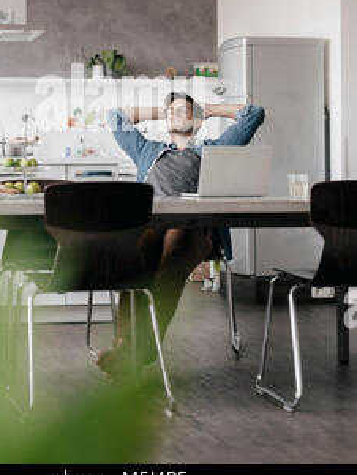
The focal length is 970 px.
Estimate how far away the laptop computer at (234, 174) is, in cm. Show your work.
Edge pixels: (199, 171), (270, 171)
True size ≈ 29.0 cm
Size in the image = 270 - 199 = 71 px
Distance from the camera = focal length · true size / size in the image = 970 · 29.0 / 71 = 396.2 cm
